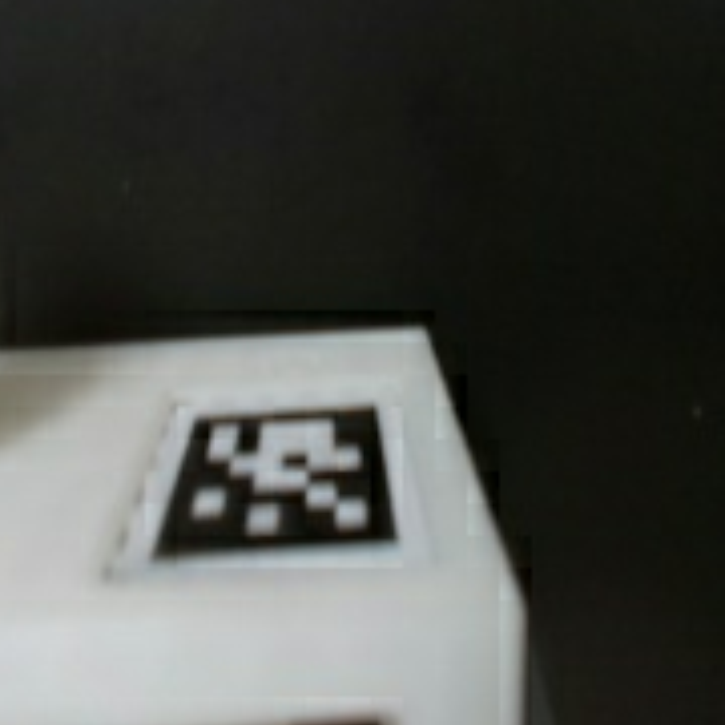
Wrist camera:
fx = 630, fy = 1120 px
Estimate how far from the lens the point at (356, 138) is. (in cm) 8.9 cm.
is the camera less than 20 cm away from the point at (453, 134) Yes.
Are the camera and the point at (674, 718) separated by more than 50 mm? Yes.
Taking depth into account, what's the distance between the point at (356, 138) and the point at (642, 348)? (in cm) 4.6 cm.
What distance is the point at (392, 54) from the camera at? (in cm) 8.7 cm.
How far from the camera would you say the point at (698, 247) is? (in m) 0.095 m.
